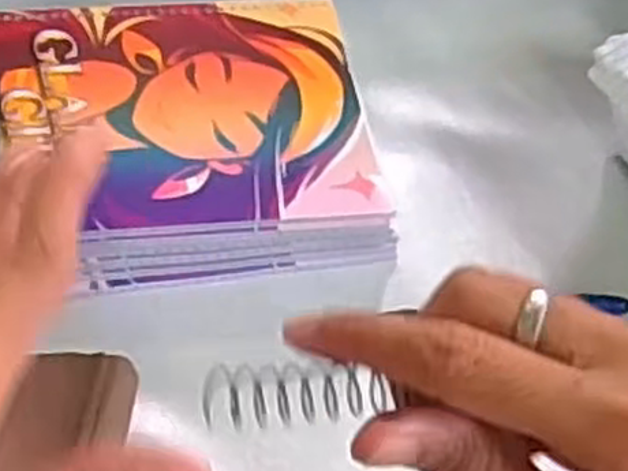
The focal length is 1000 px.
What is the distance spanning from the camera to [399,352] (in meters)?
0.234

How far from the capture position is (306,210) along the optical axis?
18.42 inches

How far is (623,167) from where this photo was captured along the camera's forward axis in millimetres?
576

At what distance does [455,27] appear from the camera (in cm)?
63.5

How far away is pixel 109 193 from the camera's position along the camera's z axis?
0.454 meters

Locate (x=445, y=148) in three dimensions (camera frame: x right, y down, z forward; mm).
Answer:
(73, -50, 582)

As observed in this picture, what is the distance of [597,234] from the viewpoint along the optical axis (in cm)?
55.3

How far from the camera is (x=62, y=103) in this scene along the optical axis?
0.484m

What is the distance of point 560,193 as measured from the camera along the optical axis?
56.9cm

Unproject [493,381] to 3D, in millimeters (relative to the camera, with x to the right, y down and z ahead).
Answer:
(38, 31, 228)

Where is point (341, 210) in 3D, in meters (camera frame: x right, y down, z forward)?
(0.012, -0.012, 0.473)

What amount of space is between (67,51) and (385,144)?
18.8 cm

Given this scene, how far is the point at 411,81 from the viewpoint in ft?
1.989
